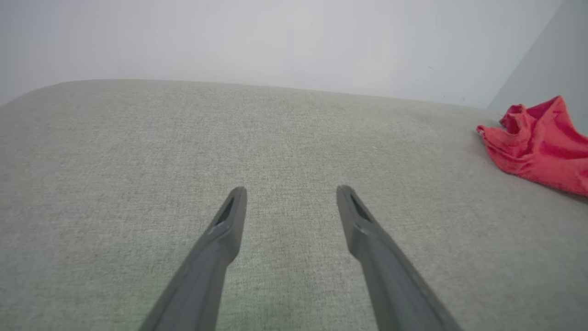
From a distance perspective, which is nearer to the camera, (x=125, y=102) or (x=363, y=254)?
(x=363, y=254)

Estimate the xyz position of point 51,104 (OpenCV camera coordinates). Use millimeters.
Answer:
(-272, -61, 241)

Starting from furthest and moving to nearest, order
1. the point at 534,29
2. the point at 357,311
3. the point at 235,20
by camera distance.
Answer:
the point at 534,29 → the point at 235,20 → the point at 357,311

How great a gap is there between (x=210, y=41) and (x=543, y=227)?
51.4 centimetres

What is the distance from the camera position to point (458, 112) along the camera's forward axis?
12.88 inches

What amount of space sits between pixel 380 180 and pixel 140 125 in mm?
240

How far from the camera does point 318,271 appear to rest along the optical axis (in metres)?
0.14

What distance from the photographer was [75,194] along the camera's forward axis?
0.16 meters

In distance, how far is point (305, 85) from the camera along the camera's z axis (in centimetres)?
49.9

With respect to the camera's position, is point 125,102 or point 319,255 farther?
point 125,102

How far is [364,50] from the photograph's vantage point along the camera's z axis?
0.47 metres

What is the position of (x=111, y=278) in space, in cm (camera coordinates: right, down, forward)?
(-10.5, 6.9, 12.5)

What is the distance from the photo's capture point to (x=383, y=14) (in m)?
0.43

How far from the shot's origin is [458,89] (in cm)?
59.7

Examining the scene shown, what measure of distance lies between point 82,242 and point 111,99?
190 mm

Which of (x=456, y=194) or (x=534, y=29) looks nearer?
(x=456, y=194)

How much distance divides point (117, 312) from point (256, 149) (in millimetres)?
147

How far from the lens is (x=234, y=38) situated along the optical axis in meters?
0.41

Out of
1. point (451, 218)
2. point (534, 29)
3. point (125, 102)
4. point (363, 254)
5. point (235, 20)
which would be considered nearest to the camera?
point (363, 254)

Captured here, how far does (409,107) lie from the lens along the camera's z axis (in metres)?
0.32

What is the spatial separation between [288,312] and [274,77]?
435 millimetres

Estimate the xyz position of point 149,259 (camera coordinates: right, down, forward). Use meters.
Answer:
(-0.088, 0.062, 0.135)

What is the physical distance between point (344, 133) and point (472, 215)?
0.448ft
